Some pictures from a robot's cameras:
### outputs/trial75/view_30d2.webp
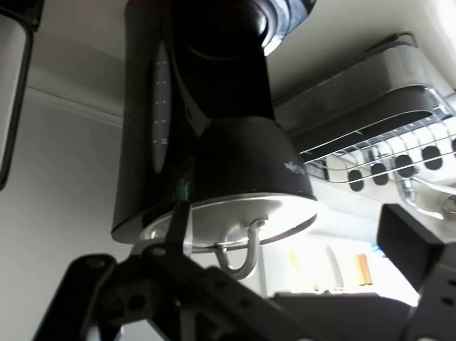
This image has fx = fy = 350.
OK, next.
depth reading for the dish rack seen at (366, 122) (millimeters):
516
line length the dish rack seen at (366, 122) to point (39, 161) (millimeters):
455
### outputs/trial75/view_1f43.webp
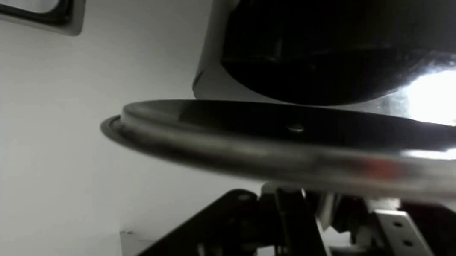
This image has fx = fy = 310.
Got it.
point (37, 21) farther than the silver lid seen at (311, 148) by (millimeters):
158
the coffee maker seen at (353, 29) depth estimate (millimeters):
147
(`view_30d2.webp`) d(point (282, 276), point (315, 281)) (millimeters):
111
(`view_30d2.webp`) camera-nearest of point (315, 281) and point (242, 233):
point (242, 233)
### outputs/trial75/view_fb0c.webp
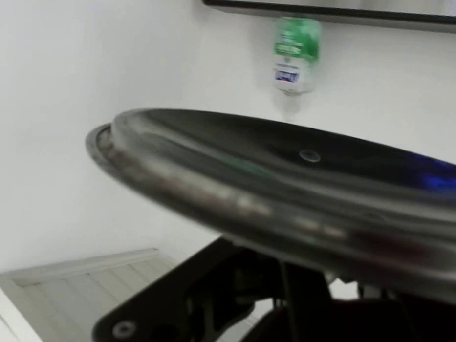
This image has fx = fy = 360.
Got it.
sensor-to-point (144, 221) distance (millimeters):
784
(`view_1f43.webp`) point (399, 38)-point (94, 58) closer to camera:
point (399, 38)
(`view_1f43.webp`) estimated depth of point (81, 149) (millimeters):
366
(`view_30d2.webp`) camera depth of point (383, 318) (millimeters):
89
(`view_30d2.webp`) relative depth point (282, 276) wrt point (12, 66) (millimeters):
417
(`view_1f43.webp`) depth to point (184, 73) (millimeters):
395
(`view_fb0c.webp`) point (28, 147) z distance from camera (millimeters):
574
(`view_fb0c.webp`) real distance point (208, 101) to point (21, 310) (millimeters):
477
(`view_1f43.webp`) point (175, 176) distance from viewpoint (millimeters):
406
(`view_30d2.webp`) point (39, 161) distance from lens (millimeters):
448
